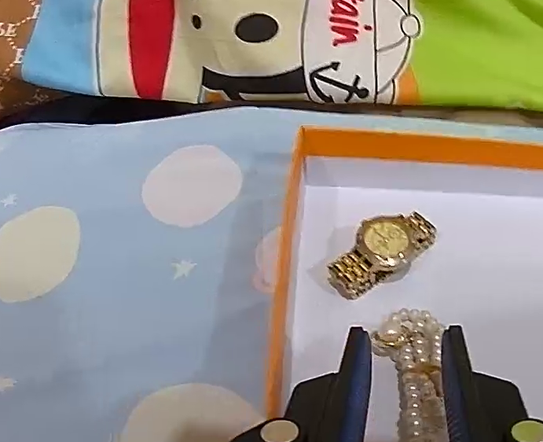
Prompt: what depth is point (272, 216) at
Roughly is fine.
Response: About 20 centimeters

Prompt: which of point (23, 9) and point (148, 157) does the camera see from farther away
Response: Point (23, 9)

Prompt: Give the 3D distance separating point (272, 216) and point (23, 9). Roughly is fine.
Response: About 25 centimeters

Prompt: If you measured straight from point (261, 306) to point (476, 205) with a ruler, what would you get? Roughly is fine.
Response: About 10 centimeters

